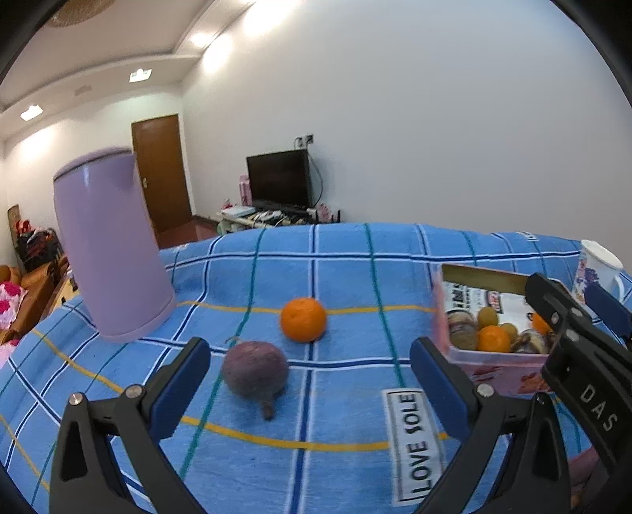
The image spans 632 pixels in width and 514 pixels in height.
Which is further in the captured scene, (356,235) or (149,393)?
(356,235)

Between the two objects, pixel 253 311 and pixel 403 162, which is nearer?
pixel 253 311

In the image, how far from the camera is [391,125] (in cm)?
116.6

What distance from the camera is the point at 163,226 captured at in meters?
3.685

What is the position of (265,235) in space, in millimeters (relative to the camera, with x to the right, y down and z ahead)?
(-65, -52, 352)

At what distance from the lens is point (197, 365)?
90mm

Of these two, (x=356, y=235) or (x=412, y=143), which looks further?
(x=412, y=143)

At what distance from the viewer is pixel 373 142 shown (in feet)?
4.254

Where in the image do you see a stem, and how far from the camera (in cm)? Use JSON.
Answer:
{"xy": [254, 373], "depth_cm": 15.5}

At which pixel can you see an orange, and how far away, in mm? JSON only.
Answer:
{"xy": [303, 319], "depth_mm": 225}

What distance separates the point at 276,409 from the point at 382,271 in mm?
211

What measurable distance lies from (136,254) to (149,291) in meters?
0.050

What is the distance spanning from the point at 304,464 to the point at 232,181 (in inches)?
115.58

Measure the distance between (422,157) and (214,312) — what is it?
4.311 feet

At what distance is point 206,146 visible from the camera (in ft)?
9.335

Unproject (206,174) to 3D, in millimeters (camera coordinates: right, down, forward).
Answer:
(-1504, -1411, 3123)

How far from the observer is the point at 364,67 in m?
1.082

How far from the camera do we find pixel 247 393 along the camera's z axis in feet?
0.508

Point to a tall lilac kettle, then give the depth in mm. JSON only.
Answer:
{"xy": [108, 253], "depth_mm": 200}

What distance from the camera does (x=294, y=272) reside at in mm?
310
